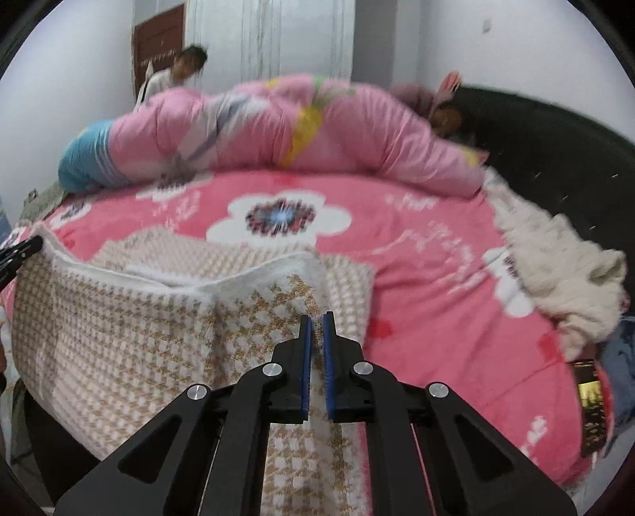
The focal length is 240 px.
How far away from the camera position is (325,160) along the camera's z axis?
59.7 centimetres

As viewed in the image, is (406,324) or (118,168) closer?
(406,324)

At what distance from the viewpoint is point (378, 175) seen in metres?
0.62

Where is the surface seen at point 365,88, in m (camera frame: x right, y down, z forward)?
(0.137, -0.469, 0.526)

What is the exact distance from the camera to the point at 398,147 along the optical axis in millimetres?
540

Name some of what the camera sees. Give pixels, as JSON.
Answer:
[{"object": "white hem", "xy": [191, 284]}, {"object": "cream blanket", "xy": [556, 270]}]

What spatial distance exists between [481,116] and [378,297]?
1.10 m

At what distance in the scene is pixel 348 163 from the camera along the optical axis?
24.00 inches

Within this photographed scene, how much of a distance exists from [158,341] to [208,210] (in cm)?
34.1

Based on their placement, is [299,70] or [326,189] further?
[299,70]

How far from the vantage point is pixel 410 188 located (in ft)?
1.85

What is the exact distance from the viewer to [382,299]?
0.29 meters

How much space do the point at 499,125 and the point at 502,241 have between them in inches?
27.11

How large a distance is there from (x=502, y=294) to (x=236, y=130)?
2.238ft

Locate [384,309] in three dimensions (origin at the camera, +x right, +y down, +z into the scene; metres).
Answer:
(0.083, 0.055, 0.278)

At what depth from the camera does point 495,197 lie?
508 mm

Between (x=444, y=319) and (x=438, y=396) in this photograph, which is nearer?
(x=438, y=396)

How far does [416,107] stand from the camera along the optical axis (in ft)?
2.63
